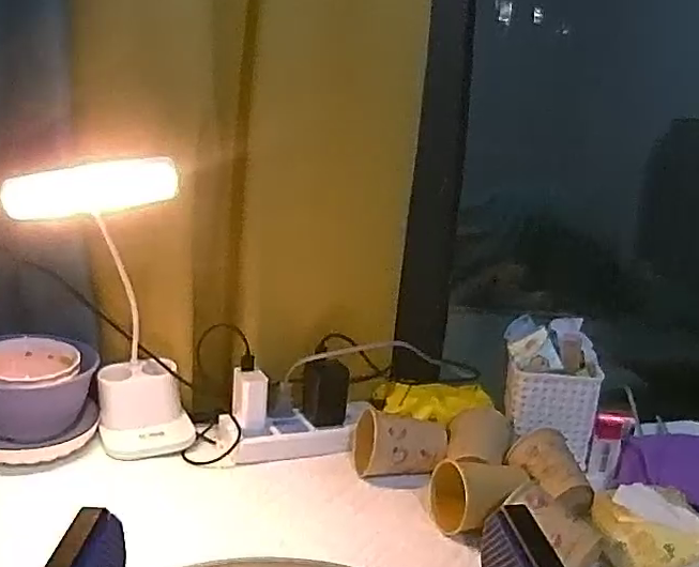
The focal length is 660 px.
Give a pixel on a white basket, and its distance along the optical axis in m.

x=553, y=380, 0.66m

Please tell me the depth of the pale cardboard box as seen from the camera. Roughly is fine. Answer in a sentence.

I don't see any pale cardboard box in this image.

